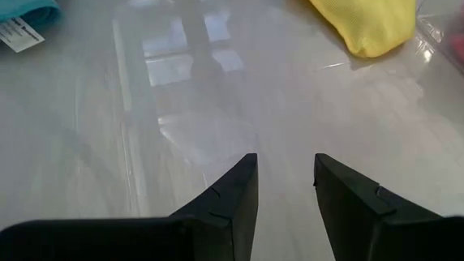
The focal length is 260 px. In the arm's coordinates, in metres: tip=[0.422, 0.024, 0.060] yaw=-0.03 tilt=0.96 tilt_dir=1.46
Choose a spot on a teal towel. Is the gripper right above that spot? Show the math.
Teal towel: at (27, 2)
Spot straight below the gripper: (268, 208)
Gap right in the picture: about -0.182 m
Gap up in the picture: about 0.134 m
Picture right, in the arm's axes = (cos(yaw), sin(yaw)) = (cos(-0.03), sin(-0.03)) = (1.000, -0.030)
Picture up, in the arm's axes = (-sin(yaw), cos(yaw)) = (0.030, 1.000)
Move = gap right * picture right + gap up * picture up = -0.182 * (1.000, -0.030) + 0.134 * (0.030, 1.000) = (-0.178, 0.139) m
Goal = tip + move = (0.422, 0.024) + (-0.178, 0.139) = (0.244, 0.163) m
Length of the move = sqrt((-0.178)^2 + 0.139^2) = 0.226 m
Lined up (within 0.02 m)? 0.226 >= 0.02, so no
